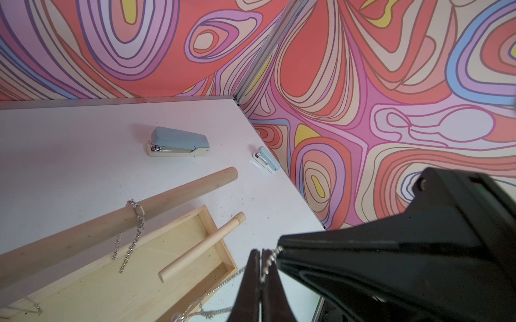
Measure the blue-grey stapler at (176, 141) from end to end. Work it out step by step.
Real size: about 14.0 cm
Endpoints: (149, 141), (207, 141)
Size in pixels = 207 - 149 = 58 px
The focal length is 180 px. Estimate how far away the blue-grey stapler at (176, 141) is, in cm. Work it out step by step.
Distance from the camera = focal length * real size / size in pixels = 180 * 14.0 / 58 = 43.4 cm
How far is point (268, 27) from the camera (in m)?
0.644
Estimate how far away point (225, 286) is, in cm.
38.4
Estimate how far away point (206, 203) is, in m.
0.459
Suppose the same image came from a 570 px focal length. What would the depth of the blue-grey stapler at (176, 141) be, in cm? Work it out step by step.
Distance from the camera = focal length * real size / size in pixels = 570 * 14.0 / 58 = 137.6 cm
